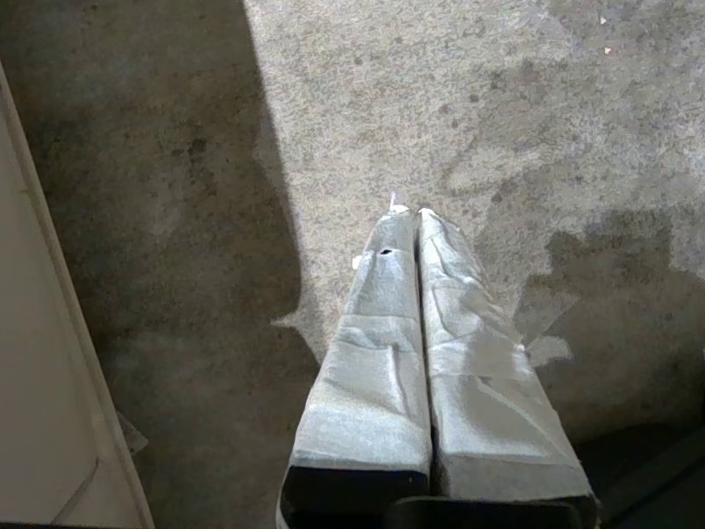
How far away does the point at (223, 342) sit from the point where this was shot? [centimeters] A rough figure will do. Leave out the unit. 53
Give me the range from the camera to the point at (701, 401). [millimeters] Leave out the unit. 523
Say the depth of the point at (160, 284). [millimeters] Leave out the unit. 519
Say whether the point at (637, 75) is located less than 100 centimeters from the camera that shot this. yes
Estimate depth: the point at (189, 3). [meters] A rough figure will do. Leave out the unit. 0.46
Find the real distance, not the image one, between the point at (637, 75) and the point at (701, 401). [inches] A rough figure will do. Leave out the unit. 12
